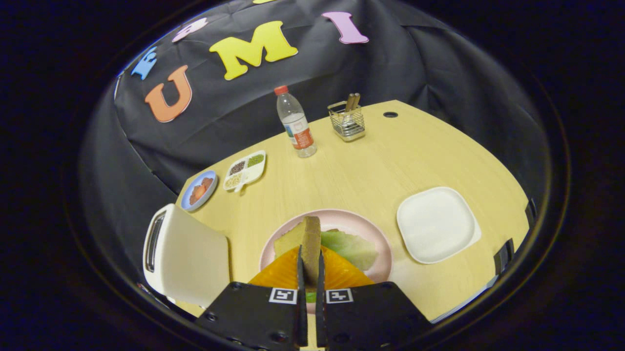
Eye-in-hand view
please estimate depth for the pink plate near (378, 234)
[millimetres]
Roughly 213mm.
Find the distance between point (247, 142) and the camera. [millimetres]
Roughly 746mm from the viewpoint.
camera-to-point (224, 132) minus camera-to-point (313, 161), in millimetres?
Roughly 233mm farther from the camera.
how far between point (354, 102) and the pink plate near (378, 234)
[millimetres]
Straight line: 329mm.
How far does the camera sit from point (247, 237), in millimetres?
The camera is 298mm from point (247, 237).
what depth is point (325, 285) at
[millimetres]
About 74mm.
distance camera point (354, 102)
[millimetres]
Around 327mm.
